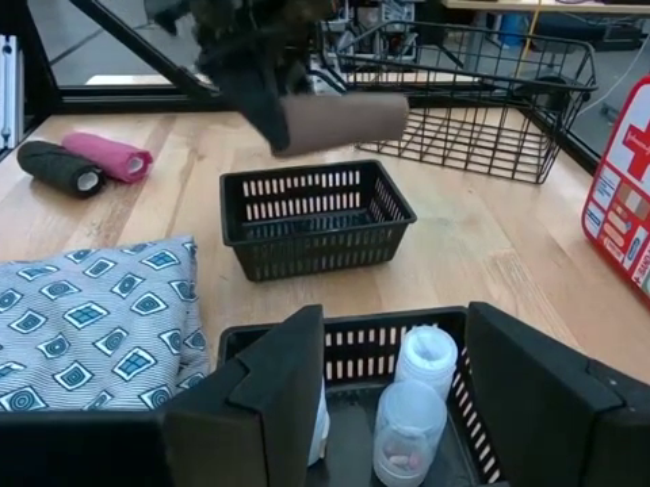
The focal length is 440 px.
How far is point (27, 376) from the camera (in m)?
0.25
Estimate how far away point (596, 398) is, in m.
0.06
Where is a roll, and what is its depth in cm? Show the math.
Location: (58, 168)
Opposite edges: (51, 185), (68, 151)
Size in the image = sqrt((68 - 51)^2 + (185 - 151)^2) = 38 px
Actual size: about 4.1 cm
Depth = focal length * actual size / size in the image = 440 * 4.1 / 38 = 47.5 cm
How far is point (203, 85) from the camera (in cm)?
67.1
